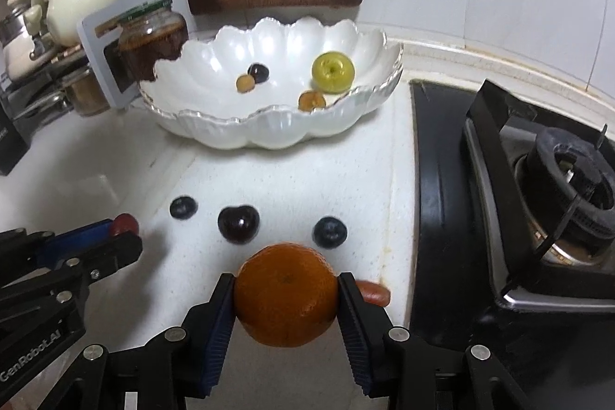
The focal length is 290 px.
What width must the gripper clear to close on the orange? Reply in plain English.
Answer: Edge to edge, the orange spans 4 cm.
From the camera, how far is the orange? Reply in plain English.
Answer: Relative to the camera, the orange sits at a depth of 10 cm.
